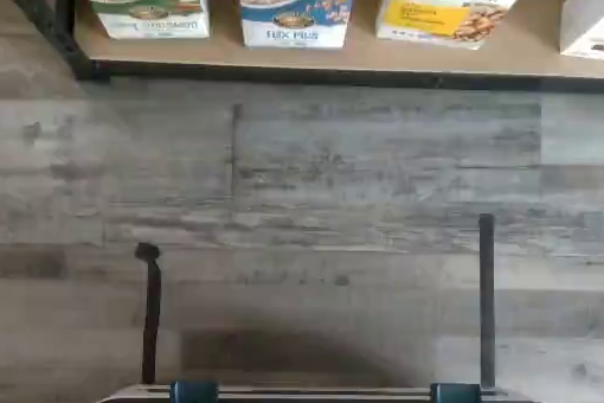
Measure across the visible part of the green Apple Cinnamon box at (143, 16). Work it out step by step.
Real size ≈ 12.7 cm
Edges: (98, 16), (207, 16)
Size in pixels = 207 - 98 = 109 px
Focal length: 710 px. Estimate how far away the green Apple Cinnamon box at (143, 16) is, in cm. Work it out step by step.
Depth = focal length · real size / size in pixels = 710 · 12.7 / 109 = 82.7 cm
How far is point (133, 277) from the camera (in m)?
0.994
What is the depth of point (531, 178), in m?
0.982
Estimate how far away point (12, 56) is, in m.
1.004
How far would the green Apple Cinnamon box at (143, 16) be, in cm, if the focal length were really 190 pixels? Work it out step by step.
Depth = focal length · real size / size in pixels = 190 · 12.7 / 109 = 22.1 cm
